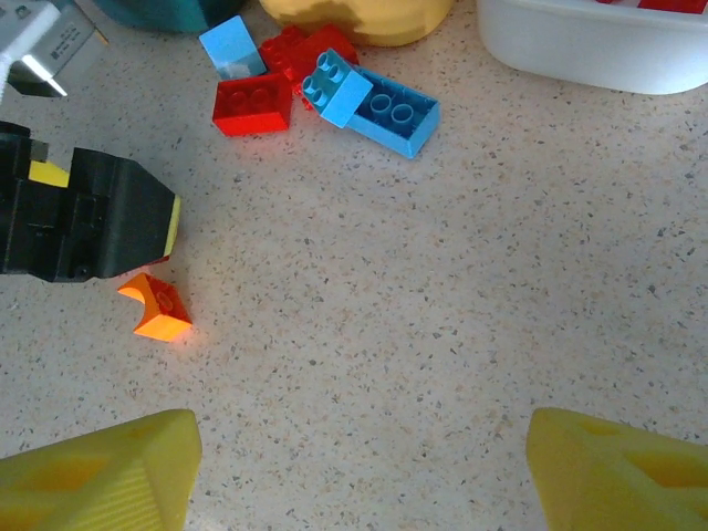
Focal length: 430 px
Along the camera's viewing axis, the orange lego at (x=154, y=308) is 25.2 cm out.
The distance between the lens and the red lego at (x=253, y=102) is 28.5 cm.
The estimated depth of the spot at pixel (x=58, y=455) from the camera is 7.1 cm.
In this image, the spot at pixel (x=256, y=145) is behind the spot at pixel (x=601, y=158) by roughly 5.8 cm.
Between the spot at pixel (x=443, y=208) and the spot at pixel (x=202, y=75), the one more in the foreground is the spot at pixel (x=443, y=208).
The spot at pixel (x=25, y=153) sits 18.4 cm from the camera.
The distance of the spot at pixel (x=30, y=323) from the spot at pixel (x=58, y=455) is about 29.0 cm.
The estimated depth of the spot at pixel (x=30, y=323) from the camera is 29.9 cm.
